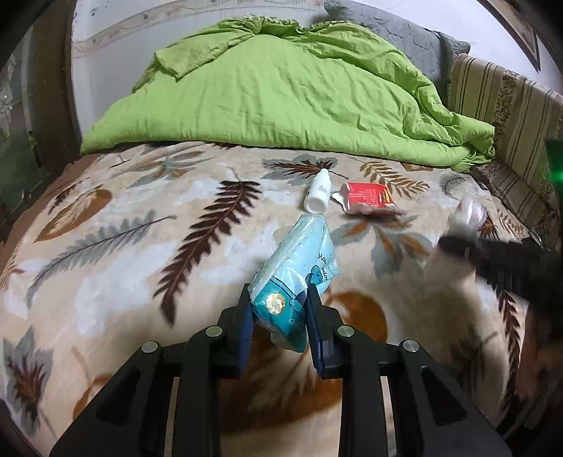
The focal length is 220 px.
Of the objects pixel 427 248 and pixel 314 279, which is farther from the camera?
pixel 427 248

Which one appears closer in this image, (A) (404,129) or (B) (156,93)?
(B) (156,93)

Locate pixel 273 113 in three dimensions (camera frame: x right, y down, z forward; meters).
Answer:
(-0.016, -0.266, 0.423)

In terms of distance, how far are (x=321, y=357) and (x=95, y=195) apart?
0.39m

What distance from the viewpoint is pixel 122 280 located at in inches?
6.49

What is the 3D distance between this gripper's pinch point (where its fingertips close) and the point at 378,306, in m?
0.10

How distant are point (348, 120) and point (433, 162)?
0.27 m

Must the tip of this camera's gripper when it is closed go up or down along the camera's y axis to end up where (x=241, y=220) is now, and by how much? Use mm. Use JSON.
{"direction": "up", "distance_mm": 50}

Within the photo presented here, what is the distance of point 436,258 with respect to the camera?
0.17 metres

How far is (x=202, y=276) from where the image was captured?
185 mm

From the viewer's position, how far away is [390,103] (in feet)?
1.64

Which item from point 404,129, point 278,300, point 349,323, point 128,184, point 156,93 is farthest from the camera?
point 404,129

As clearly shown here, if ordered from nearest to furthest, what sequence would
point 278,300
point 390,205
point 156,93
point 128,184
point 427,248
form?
1. point 278,300
2. point 427,248
3. point 390,205
4. point 128,184
5. point 156,93

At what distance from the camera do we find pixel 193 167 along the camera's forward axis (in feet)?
1.17

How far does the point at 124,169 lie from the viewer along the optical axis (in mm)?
344

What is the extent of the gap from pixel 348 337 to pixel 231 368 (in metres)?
0.04

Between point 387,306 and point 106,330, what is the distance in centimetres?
24.8

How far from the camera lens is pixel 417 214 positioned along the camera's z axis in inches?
11.49

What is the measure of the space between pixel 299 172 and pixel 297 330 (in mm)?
302

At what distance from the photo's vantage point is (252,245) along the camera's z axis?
223 mm

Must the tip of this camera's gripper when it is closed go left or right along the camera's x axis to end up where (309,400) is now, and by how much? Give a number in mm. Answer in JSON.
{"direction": "right", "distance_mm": 20}

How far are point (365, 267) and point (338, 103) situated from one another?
45.1 centimetres

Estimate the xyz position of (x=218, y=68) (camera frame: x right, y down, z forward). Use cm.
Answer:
(-15.6, -41.7, 41.1)

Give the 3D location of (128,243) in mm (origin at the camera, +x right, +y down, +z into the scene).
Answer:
(-173, 10, 203)

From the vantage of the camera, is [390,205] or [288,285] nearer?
[288,285]

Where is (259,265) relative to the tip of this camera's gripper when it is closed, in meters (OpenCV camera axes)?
(-0.019, -0.005, 0.072)

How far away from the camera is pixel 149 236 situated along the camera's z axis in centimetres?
21.1
